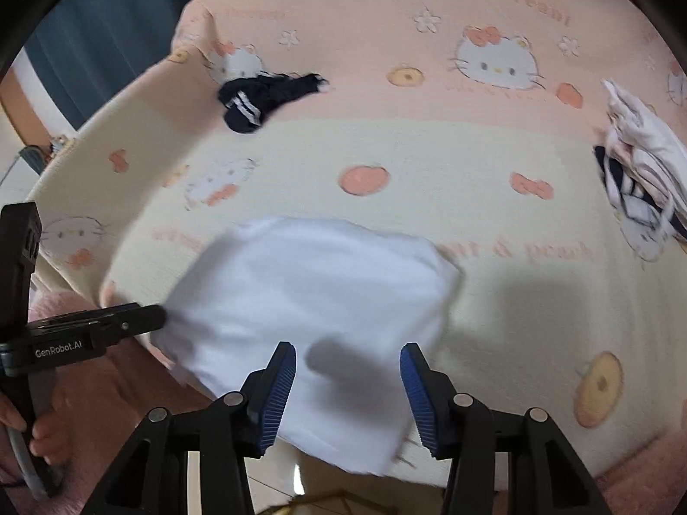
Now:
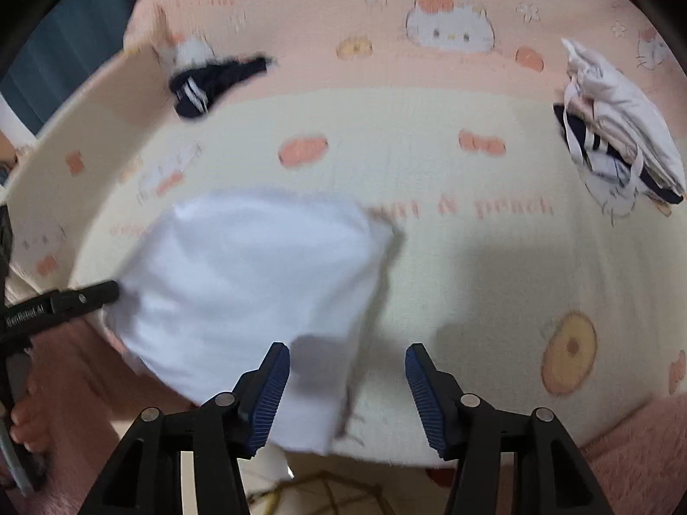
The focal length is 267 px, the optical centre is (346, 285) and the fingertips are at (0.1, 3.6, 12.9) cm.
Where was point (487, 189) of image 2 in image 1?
[535, 231]
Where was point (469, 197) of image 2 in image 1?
[520, 238]
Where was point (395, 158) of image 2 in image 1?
[453, 196]
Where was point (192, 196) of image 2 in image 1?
[255, 218]
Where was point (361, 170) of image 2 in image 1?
[422, 206]
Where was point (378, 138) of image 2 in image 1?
[435, 174]
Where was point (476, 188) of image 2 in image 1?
[526, 230]
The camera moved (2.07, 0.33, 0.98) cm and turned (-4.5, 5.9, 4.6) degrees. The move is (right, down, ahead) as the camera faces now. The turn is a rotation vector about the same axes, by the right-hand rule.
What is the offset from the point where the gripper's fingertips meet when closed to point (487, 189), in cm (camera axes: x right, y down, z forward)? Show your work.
Same point in image 1: (535, 231)
Lens distortion: noticeable, but triangulation still works here
Corrected for the turn = (535, 231) rotated by (4.5, -5.9, -4.6) degrees = (494, 200)
Disparity in y = 200 - 189 = 11 px
Pixels from centre = 200 - 285 = -85 px
Depth = (focal length · move down - pixels from centre · move ahead) / disparity = (267 · 0.33 - (-85) · 0.98) / 11 = (88.11 - (-83.3)) / 11 = 171.41 / 11 = 15.6 cm
Right of the camera ≈ 9.7 cm
Down from the camera ≈ -6.5 cm
Offset = (right, down, depth) - fingertips = (9.7, -6.5, 15.6) - (0.1, 3.6, 12.9) = (9.6, -10.1, 2.7) cm
Would closing now pinch that exact spot? no
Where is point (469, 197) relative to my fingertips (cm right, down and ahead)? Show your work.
Same point in image 1: (520, 238)
Lens distortion: too large to triangulate
Estimated depth ≈ 14.6 cm
Right of the camera ≈ 7.7 cm
Down from the camera ≈ -5.5 cm
Offset = (right, down, depth) - fingertips = (7.7, -5.5, 14.6) - (0.1, 3.6, 12.9) = (7.6, -9.1, 1.7) cm
Would closing now pinch that exact spot? no
